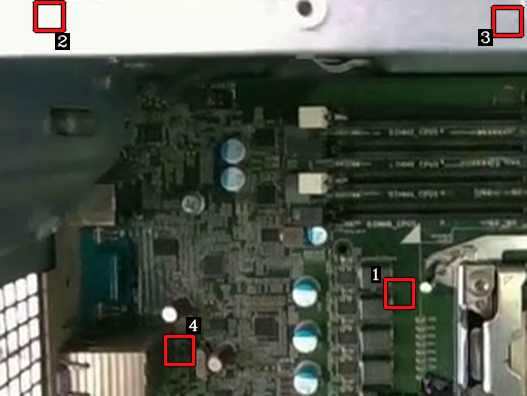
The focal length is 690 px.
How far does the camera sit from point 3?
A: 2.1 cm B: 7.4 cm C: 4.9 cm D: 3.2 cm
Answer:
B
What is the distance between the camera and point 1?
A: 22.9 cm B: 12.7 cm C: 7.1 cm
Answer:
A
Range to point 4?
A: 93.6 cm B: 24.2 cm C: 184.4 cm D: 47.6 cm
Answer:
B
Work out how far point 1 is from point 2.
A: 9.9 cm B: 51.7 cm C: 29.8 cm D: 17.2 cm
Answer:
D
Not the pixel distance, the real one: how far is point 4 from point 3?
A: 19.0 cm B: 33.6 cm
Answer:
A
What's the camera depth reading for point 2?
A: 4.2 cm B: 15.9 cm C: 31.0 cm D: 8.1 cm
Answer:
D
